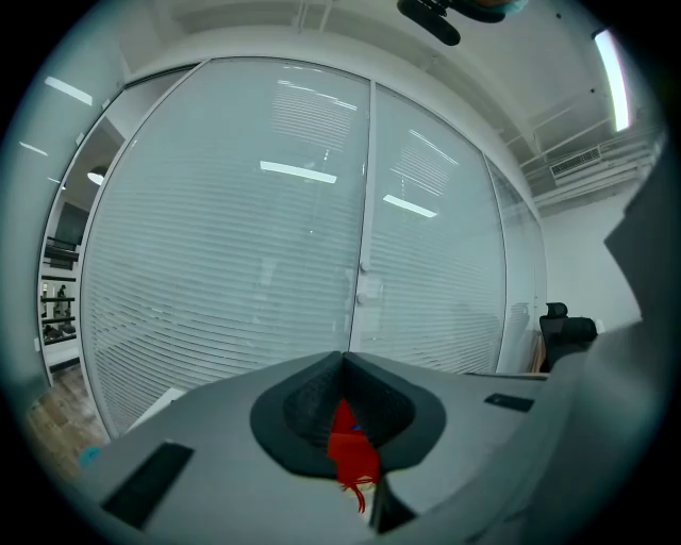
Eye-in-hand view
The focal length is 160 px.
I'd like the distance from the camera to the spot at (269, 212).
0.414 m from the camera.
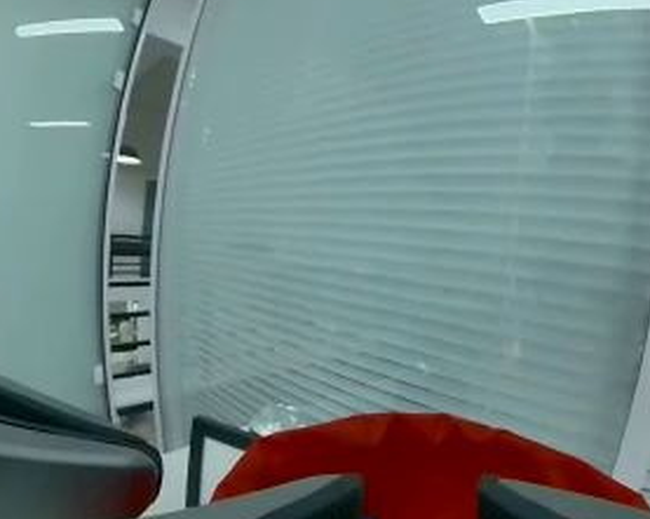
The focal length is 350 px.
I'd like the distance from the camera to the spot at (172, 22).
1.695 m from the camera.
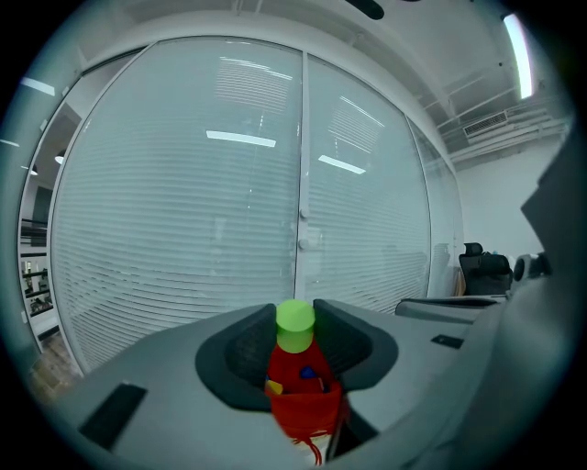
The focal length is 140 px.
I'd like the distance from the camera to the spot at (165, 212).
0.296 m from the camera.
